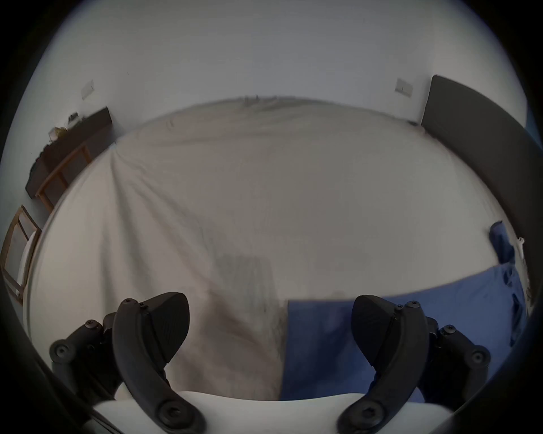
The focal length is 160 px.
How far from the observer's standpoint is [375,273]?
132 millimetres

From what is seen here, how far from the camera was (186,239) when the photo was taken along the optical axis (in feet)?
0.52

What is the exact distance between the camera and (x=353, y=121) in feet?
1.58

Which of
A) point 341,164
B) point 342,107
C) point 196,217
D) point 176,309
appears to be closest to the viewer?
point 176,309

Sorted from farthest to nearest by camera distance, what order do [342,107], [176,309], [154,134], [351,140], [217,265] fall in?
1. [342,107]
2. [154,134]
3. [351,140]
4. [217,265]
5. [176,309]

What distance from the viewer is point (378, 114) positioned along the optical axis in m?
0.71

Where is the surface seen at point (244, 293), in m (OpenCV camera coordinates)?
(-0.023, 0.064, 0.124)

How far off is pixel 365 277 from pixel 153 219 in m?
0.26

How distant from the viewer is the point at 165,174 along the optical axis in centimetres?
24.8

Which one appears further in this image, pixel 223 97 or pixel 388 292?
pixel 223 97

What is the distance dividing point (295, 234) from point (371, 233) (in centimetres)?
9.1

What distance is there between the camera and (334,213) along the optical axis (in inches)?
7.25

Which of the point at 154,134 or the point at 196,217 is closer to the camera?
the point at 196,217

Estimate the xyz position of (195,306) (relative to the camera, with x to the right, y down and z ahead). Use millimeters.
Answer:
(-65, 76, 114)

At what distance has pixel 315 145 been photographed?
30.9 cm

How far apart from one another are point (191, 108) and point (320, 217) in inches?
36.25

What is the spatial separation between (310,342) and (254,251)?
9.5cm

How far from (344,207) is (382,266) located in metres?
0.09

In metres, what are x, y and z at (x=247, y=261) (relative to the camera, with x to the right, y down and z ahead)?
(-0.022, 0.041, 0.144)

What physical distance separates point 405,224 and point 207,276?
0.25 meters

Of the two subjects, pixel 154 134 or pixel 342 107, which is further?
pixel 342 107

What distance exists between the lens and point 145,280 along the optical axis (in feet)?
0.41

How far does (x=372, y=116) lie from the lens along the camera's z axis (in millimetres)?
630
